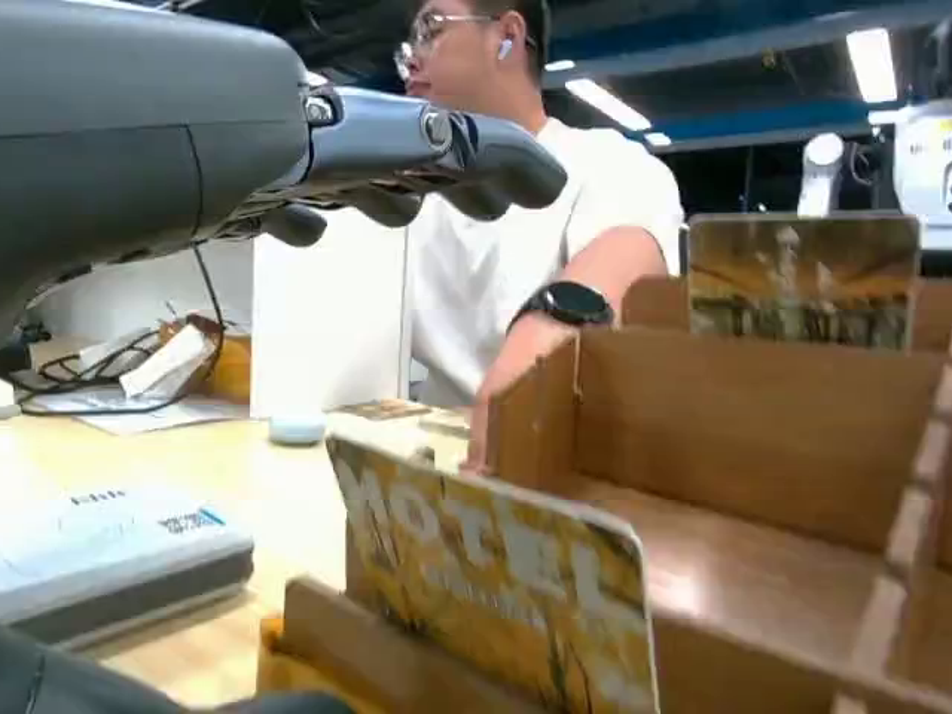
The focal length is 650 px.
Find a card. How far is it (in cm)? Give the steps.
Pixel: (793, 278)
Opposite edges: (803, 217), (803, 341)
Span in pixels = 341 - 217 = 124 px
Real span: about 3.3 cm
Distance from the camera = focal length * real span / span in pixels = 650 * 3.3 / 124 = 17.3 cm
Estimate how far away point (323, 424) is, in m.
0.51
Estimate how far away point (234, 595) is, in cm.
25.9
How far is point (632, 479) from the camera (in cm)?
20.3
